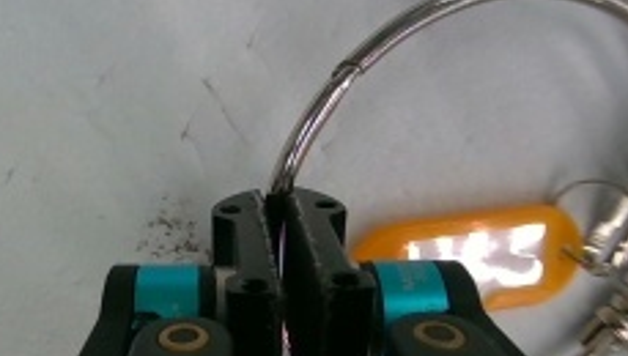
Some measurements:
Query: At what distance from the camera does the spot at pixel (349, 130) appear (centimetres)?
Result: 12cm
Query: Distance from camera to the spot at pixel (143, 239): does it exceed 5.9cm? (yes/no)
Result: yes
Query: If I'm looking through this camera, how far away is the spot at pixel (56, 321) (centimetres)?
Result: 11cm
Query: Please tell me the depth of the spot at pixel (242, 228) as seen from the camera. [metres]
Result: 0.09m
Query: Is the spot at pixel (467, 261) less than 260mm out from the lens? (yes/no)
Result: yes
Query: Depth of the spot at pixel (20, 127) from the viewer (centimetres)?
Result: 11cm
